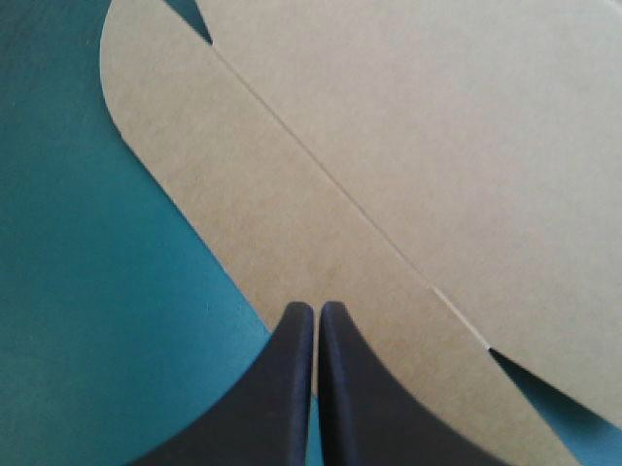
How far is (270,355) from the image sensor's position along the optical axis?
0.298 feet

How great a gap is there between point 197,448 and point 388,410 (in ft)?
0.095

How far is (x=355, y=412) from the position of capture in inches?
2.87

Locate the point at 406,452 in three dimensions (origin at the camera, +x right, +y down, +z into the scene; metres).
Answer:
(0.012, 0.031, 0.062)

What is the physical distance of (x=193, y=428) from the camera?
2.67 inches

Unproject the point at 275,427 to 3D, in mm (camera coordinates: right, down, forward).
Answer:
(-5, 31, 68)

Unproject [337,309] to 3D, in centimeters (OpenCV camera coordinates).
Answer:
(0.7, 2.3, 11.4)

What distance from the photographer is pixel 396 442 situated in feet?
0.212

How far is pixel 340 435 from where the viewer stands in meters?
0.068

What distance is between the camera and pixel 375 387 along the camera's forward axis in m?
0.081

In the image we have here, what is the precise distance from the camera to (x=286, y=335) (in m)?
0.099

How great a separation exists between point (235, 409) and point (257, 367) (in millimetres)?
14

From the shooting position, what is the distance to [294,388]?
81 millimetres

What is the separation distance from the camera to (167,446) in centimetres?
6.2
